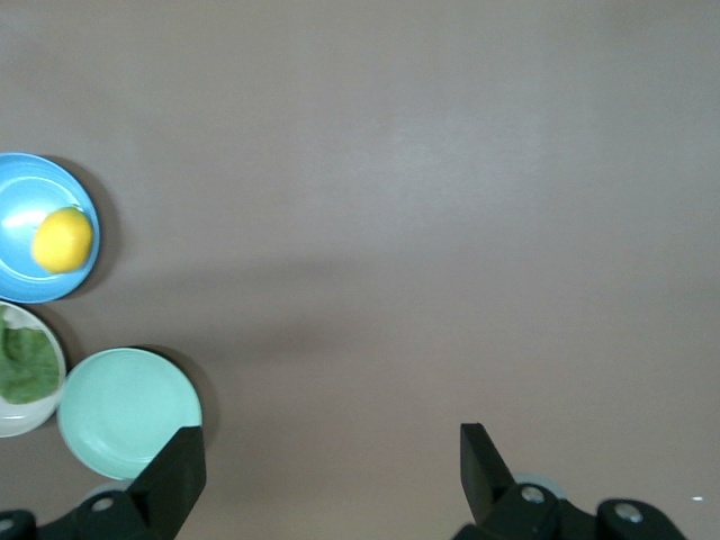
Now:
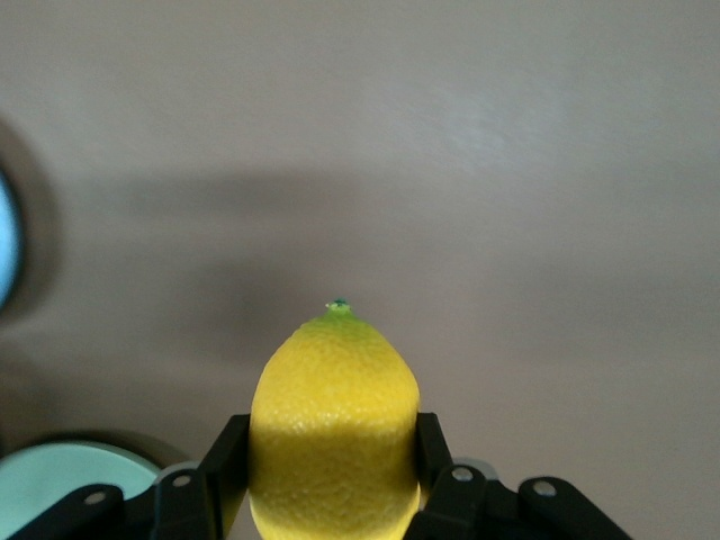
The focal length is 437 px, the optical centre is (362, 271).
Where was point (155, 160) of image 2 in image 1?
[188, 179]
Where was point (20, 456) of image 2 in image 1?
[109, 362]
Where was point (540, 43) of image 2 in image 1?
[386, 105]
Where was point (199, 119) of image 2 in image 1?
[211, 156]
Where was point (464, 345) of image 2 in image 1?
[367, 274]
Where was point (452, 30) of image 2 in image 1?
[340, 102]
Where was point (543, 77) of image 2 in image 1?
[390, 121]
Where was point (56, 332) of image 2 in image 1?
[131, 283]
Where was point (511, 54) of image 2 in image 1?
[371, 111]
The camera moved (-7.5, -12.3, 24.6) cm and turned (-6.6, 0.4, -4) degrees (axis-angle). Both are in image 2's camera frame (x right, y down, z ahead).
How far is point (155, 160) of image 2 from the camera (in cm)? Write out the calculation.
Same point in image 1: (188, 179)
Lens distortion: small
Corrected for the turn = (188, 179) rotated by (6.6, -0.4, 4) degrees = (187, 112)
Disparity in y = 112 - 160 = -48 px
Pixels from centre = 112 - 271 = -159 px
Depth = (focal length × move down - pixels from centre × move ahead) / disparity = (437 × (-12.3) - (-159) × 24.6) / (-48) = (-5375.1 - (-3911.4)) / (-48) = -1463.7 / (-48) = 30.5 cm
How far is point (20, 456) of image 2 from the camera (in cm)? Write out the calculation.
Same point in image 1: (109, 362)
Lens distortion: small
Corrected for the turn = (109, 362) rotated by (6.6, -0.4, 4) degrees = (105, 293)
Disparity in y = 293 - 456 = -163 px
Pixels from centre = 293 - 271 = 22 px
Depth = (focal length × move down - pixels from centre × move ahead) / disparity = (437 × (-12.3) - 22 × 24.6) / (-163) = (-5375.1 - 541.2) / (-163) = -5916.3 / (-163) = 36.3 cm
